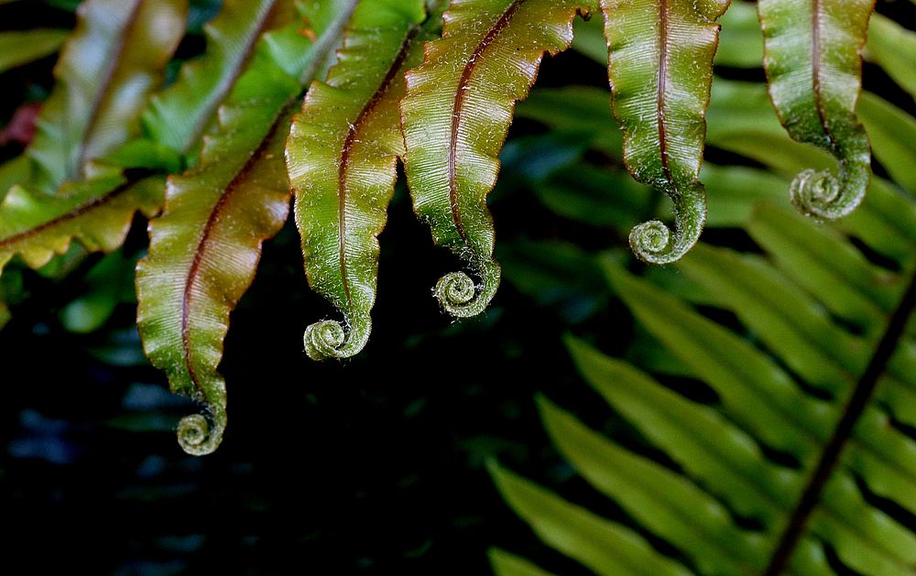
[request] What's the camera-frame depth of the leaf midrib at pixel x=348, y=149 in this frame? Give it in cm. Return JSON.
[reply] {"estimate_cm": 16.4}
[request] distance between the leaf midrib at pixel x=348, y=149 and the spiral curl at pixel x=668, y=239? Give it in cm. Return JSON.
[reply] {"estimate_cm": 5.0}
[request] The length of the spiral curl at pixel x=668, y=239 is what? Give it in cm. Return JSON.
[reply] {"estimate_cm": 1.3}
